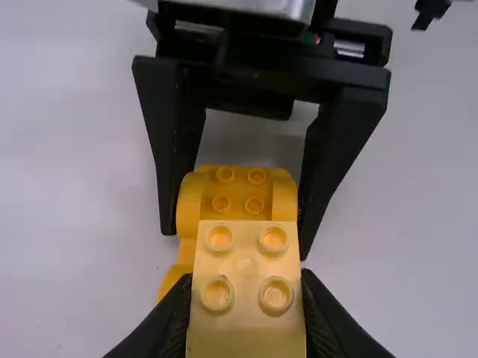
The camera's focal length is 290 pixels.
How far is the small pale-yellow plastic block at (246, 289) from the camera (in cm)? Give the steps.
True span ≈ 3.0 cm
Opposite edges: (193, 289), (300, 289)
Span in pixels = 300 − 193 = 107 px
Distance = focal length × true span ÷ span in pixels = 290 × 3.0 ÷ 107 = 8.1 cm
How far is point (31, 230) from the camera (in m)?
0.158
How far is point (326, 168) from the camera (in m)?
0.120
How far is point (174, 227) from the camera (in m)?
0.141
